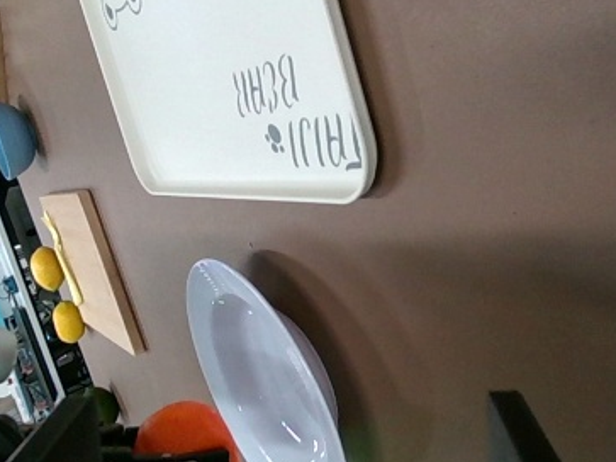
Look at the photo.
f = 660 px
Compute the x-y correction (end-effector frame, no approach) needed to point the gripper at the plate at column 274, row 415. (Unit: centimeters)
Jog 3.9 centimetres to the left and 19.2 centimetres down.
